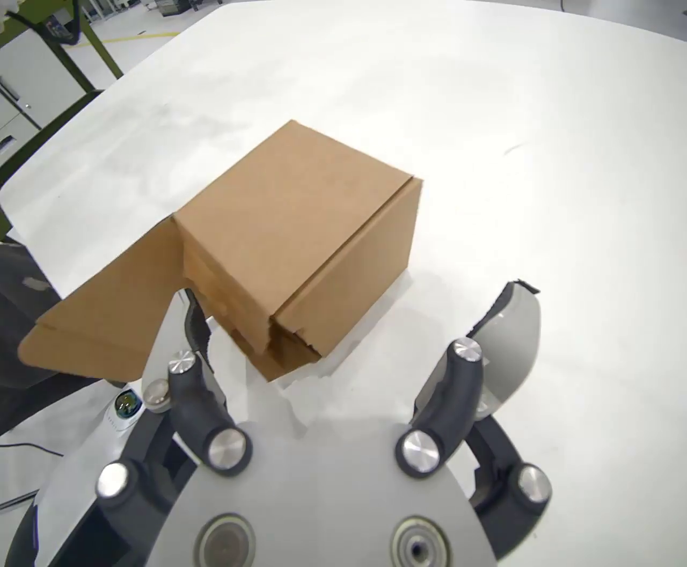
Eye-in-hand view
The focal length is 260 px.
How do the counter seen at <536, 135> and the carton seen at <301, 230> compare, which is closer to the camera? -> carton
How much farther than the surface at <490, 494> is the surface at <407, 144> from the camera? (Unit: cm) Leave out the unit. -> 16.0
I'd like the distance from the camera to the surface at <495, 458>. (Unit: cm) Leave out the unit. -> 7.0
Which one is less deep in the scene, the surface at <243, 211> or the surface at <533, 181>? -> surface at <243, 211>
Quick check: how far is the carton seen at <301, 230> from the surface at <495, 458>? (Unit: cm) Leave out the unit. -> 9.9
Estimate the camera's range to the surface at <108, 436>. (Unit: cm) Leave out the unit. -> 38.6
depth of the surface at <77, 148>
(Unit: cm) Leave out the unit. -> 36.3
Work out how far the surface at <77, 148> is from the surface at <490, 494>. (Unit: cm) Leave out the unit. -> 57.4
